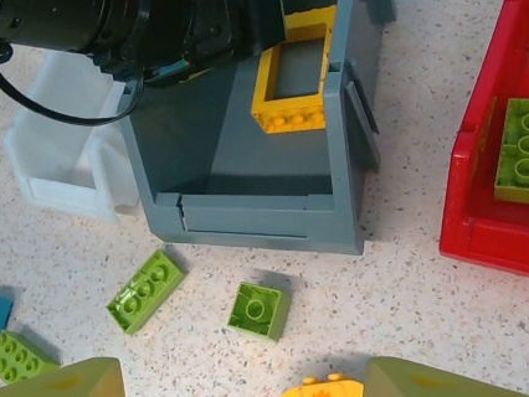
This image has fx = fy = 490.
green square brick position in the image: (258, 310)
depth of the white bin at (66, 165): 48.6 cm.
